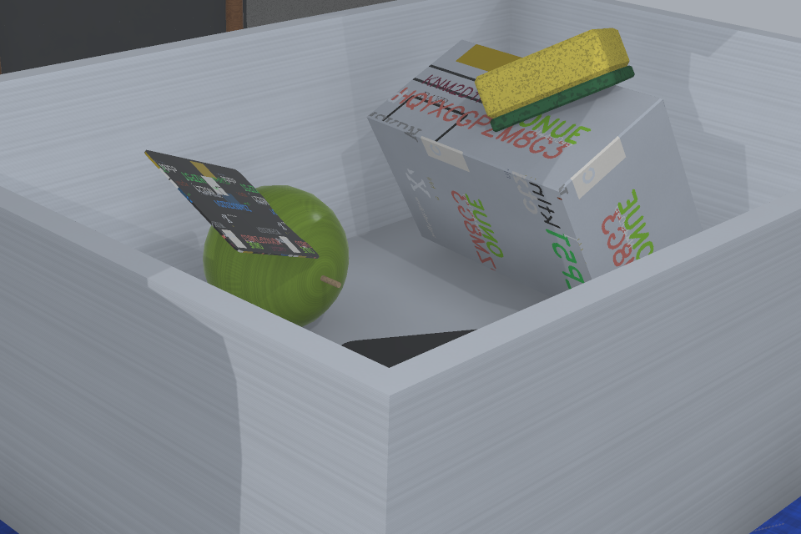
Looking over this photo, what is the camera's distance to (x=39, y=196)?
584 mm

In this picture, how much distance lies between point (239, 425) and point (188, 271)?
29.8cm

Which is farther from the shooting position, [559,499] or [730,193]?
[730,193]

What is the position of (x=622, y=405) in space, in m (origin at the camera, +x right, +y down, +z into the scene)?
(0.063, 0.040, 0.399)

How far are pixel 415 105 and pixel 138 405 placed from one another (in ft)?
0.97

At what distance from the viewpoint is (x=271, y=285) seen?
1.926 ft

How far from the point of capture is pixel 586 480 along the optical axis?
0.40m

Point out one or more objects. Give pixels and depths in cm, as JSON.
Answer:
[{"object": "sponge", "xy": [553, 77], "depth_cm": 60.6}, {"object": "card", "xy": [232, 207], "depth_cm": 54.7}]

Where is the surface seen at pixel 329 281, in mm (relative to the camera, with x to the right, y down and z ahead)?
(-30, 6, 593)

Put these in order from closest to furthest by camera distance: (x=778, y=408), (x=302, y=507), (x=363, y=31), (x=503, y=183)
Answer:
(x=302, y=507), (x=778, y=408), (x=503, y=183), (x=363, y=31)

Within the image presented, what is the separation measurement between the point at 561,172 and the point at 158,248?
18.9 centimetres

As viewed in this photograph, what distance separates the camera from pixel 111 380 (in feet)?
1.33

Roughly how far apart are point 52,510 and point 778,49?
0.40 m

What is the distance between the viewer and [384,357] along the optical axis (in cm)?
58.3

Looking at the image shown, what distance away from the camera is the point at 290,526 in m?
0.36

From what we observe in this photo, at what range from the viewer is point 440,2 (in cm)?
72.8

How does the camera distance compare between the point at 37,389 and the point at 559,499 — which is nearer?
the point at 559,499

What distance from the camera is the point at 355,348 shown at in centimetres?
59.0
